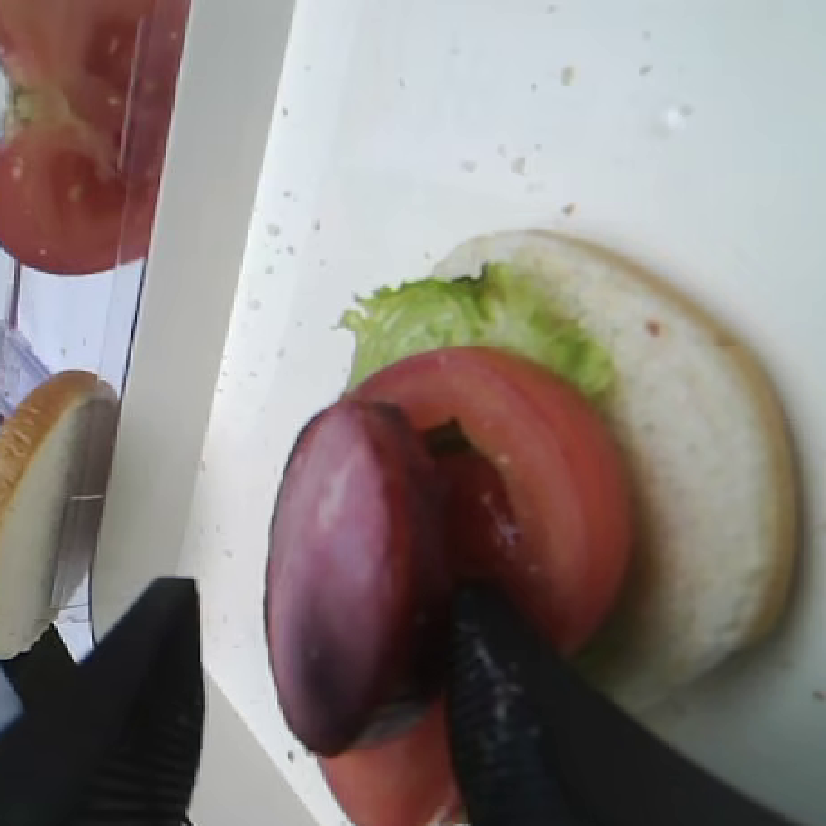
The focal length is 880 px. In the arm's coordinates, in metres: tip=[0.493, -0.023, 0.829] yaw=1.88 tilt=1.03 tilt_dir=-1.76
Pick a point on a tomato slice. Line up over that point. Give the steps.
Tomato slice: pixel (538, 488)
Spot straight below the gripper: (327, 647)
Offset right in the image ≈ 0.016 m
Offset up in the image ≈ 0.022 m
Image right, in the arm's axes = (cos(yaw), sin(yaw)) = (cos(1.88), sin(1.88)) = (-0.304, 0.953)
Image up, in the arm's axes = (-sin(yaw), cos(yaw)) = (-0.953, -0.304)
Move = offset right × image right + offset up × image up = 0.016 × (-0.304, 0.953) + 0.022 × (-0.953, -0.304) = (-0.026, 0.009) m
New position = tip + move = (0.493, -0.023) + (-0.026, 0.009) = (0.467, -0.014) m
Distance to move = √((-0.026)² + 0.009²) = 0.028 m
Lined up before the move (within 0.02 m)? 0.028 ≥ 0.02, so no
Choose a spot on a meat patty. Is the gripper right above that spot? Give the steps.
Meat patty: pixel (359, 576)
Spot straight below the gripper: (327, 647)
Offset right in the image ≈ 0.008 m
Offset up in the image ≈ 0.010 m
Image right, in the arm's axes = (cos(yaw), sin(yaw)) = (cos(1.88), sin(1.88)) = (-0.304, 0.953)
Image up, in the arm's axes = (-sin(yaw), cos(yaw)) = (-0.953, -0.304)
Move = offset right × image right + offset up × image up = 0.008 × (-0.304, 0.953) + 0.010 × (-0.953, -0.304) = (-0.012, 0.005) m
New position = tip + move = (0.493, -0.023) + (-0.012, 0.005) = (0.481, -0.018) m
Distance to move = √((-0.012)² + 0.005²) = 0.013 m
Lined up (within 0.02 m)? 0.013 < 0.02, so yes
